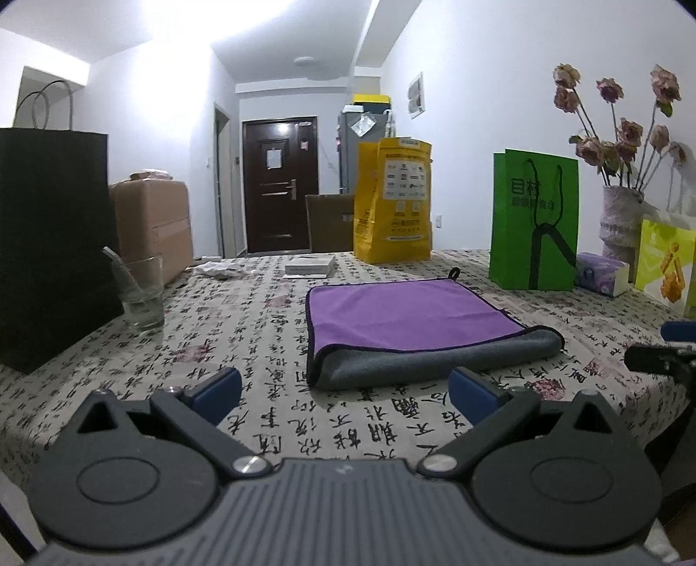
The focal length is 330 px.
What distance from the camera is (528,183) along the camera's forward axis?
51.8cm

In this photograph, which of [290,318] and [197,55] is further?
[197,55]

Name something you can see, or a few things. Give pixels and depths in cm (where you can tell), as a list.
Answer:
- yellow bag (394,200): 73.4 cm
- small box (309,266): 68.9 cm
- black paper bag (48,244)
- tissue pack (603,272): 50.9 cm
- patterned tablecloth (261,331): 41.9 cm
- green bag (533,222): 53.4 cm

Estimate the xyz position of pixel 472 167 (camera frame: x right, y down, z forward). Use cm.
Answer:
(69.6, -67.7, 160.8)

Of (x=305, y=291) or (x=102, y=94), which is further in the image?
(x=102, y=94)

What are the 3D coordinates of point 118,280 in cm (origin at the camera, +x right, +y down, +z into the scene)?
(-33.0, -1.5, 38.8)

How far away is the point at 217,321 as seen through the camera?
45.0 centimetres

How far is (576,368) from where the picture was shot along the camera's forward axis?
291 mm

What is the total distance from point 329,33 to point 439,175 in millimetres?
2221

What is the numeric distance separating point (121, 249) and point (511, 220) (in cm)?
74.1

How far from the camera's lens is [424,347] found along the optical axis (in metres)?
0.360

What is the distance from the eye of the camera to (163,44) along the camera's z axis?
7.077 feet

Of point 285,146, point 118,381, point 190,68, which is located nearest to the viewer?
point 118,381

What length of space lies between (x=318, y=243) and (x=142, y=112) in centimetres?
252.1

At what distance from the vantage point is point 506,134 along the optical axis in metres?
1.221

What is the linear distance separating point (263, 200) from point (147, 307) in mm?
4625

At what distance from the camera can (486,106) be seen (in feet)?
4.406

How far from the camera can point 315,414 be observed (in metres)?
0.258
